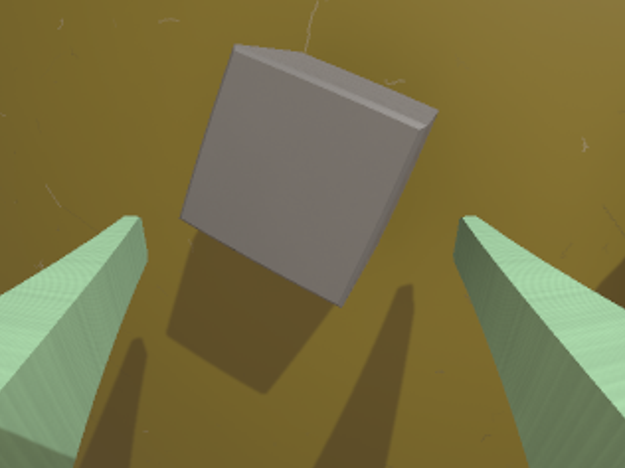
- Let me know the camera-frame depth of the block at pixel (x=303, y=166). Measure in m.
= 0.098
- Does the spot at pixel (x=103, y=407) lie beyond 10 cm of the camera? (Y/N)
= Y
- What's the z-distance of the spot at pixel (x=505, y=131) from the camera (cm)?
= 12.4
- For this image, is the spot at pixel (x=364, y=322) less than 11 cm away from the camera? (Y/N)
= N
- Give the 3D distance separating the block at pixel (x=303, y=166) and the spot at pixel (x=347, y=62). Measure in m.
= 0.052
